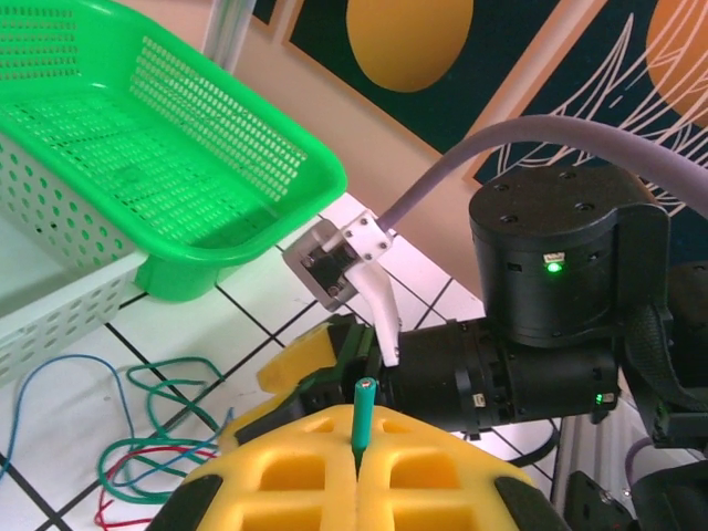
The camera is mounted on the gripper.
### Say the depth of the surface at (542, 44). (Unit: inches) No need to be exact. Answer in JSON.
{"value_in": 20}

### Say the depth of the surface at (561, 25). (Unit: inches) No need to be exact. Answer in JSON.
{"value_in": 20}

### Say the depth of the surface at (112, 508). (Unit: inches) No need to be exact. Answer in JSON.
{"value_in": 10}

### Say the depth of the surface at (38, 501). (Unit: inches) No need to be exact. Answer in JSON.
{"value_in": 10}

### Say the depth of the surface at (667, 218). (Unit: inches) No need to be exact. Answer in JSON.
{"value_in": 6}

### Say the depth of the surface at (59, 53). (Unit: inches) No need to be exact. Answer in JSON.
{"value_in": 19}

